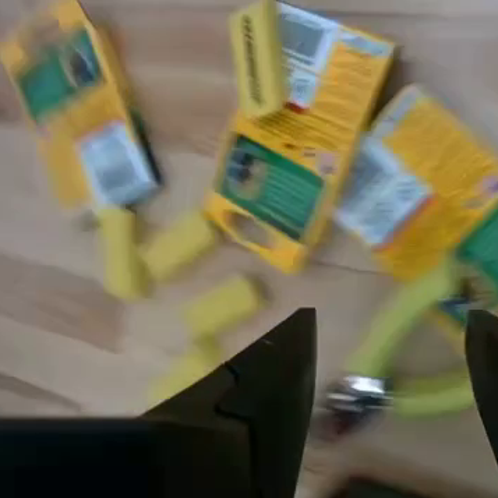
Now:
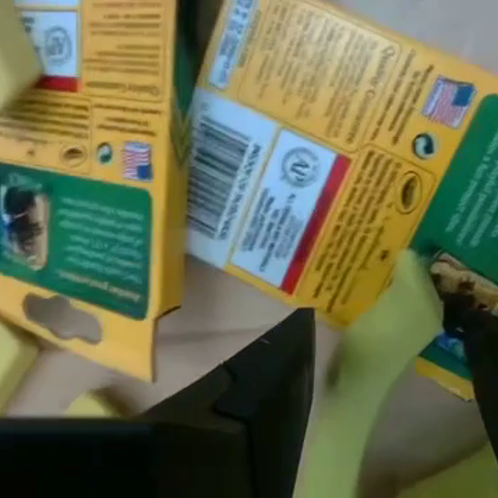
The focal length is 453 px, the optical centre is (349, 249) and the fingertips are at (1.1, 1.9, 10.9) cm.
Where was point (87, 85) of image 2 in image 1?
[310, 115]
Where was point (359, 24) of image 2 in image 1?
[461, 132]
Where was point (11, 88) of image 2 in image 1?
[275, 107]
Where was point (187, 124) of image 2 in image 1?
[356, 152]
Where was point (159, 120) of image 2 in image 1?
[345, 146]
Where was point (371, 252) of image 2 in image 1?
[430, 246]
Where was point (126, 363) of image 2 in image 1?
[279, 264]
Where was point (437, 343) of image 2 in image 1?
[450, 305]
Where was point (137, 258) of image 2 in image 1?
[306, 211]
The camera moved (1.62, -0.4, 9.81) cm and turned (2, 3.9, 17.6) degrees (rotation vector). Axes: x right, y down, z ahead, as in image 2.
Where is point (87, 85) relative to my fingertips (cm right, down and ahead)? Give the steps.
Same point in image 1: (310, 115)
Lens distortion: small
Without the rotation = (310, 115) rotated by (-2, -3.9, -17.6) degrees = (243, 153)
Parallax in x = 243 - 87 = 156 px
Pixels from centre = 243 - 349 = -106 px
Depth = (focal length · move right - pixels from centre · move ahead) / parallax = (453 · 1.62 - (-106) · 9.81) / 156 = (733.86 - (-1039.86)) / 156 = 1773.72 / 156 = 11.4 cm
Right of the camera = (x - centre x) · depth / focal length = (87 - 349) · 11.4 / 453 = -6.6 cm
Down from the camera = (y - centre y) · depth / focal length = (85 - 249) · 11.4 / 453 = -4.1 cm
Offset = (right, down, depth) - fingertips = (-6.6, -4.1, 11.4) - (1.1, 1.9, 10.9) = (-7.7, -6.0, 0.5) cm
Would closing now pinch that exact spot? no
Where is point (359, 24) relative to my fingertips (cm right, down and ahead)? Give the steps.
Same point in image 1: (461, 132)
Lens distortion: small
Without the rotation = (461, 132) rotated by (-2, -3.9, -17.6) degrees = (391, 127)
Parallax in y = 127 - 24 = 103 px
Pixels from centre = 127 - 249 = -122 px
Depth = (focal length · move down - pixels from centre · move ahead) / parallax = (453 · (-0.4) - (-122) · 9.81) / 103 = (-181.2 - (-1196.82)) / 103 = 1015.62 / 103 = 9.9 cm
Right of the camera = (x - centre x) · depth / focal length = (359 - 349) · 9.9 / 453 = 0.2 cm
Down from the camera = (y - centre y) · depth / focal length = (24 - 249) · 9.9 / 453 = -4.9 cm
Offset = (right, down, depth) - fingertips = (0.2, -4.9, 9.9) - (1.1, 1.9, 10.9) = (-0.9, -6.8, -1.0) cm
Would closing now pinch that exact spot? no
